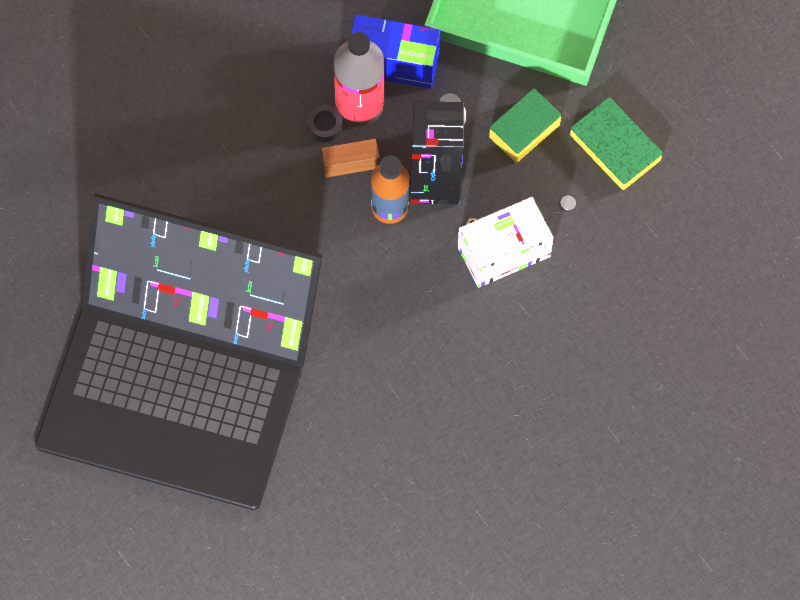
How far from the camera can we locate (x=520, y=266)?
410.6 cm

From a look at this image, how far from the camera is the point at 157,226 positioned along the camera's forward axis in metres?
3.963

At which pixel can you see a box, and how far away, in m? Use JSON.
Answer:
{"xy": [437, 152], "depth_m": 3.981}

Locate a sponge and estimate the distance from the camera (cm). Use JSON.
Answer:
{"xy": [525, 125], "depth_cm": 415.7}

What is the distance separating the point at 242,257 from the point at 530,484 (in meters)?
0.500

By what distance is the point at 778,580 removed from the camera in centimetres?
396.5

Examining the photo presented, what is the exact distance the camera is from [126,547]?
3.973 m

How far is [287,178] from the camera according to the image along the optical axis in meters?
4.165

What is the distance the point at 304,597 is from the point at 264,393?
0.291 m

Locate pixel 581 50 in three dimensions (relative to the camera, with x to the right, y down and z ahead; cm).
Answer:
(26.1, -35.9, 423.6)

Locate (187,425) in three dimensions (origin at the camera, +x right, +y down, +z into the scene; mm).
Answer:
(-290, 172, 4022)

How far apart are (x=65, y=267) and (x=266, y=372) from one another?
0.325 meters

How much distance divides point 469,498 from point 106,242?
604 millimetres

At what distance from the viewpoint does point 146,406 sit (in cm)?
403.0

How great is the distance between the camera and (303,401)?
404.8cm

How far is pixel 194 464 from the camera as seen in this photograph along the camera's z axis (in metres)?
4.002
